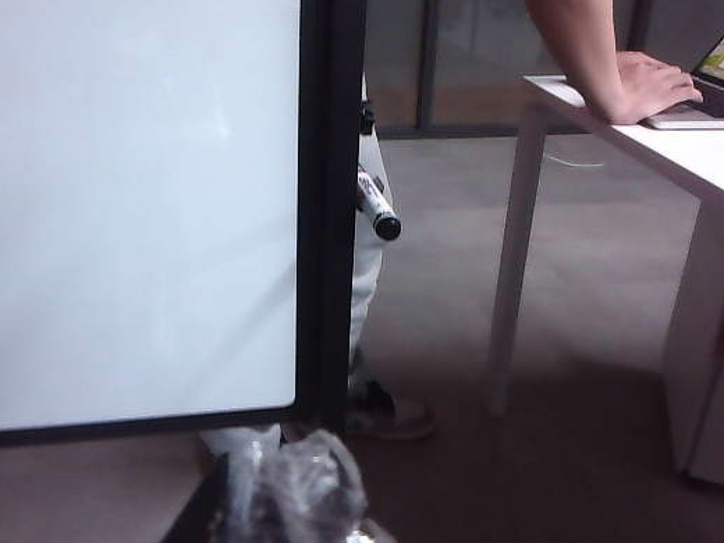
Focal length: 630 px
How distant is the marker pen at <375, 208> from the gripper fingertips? 29.3 cm.
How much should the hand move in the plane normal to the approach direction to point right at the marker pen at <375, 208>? 4.9 cm to the right / 11.4 cm down.
